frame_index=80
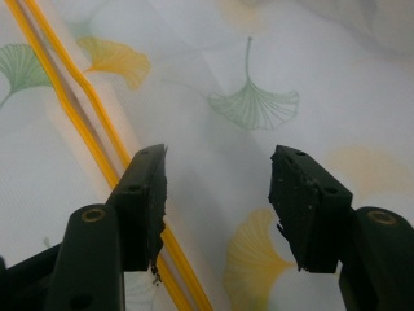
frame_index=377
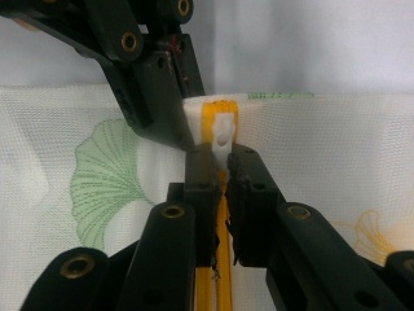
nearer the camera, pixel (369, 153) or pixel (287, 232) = pixel (287, 232)
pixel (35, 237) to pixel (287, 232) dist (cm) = 10.3
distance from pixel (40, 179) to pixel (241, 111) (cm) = 8.8
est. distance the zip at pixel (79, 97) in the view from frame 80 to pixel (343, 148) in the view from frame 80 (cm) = 16.1
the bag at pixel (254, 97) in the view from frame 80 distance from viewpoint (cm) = 17.8
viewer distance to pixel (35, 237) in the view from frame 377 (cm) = 11.2
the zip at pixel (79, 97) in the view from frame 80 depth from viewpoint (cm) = 16.1
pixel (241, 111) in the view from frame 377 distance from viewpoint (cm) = 10.8
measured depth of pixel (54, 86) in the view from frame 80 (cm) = 16.1
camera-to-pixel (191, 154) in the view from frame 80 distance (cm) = 16.1
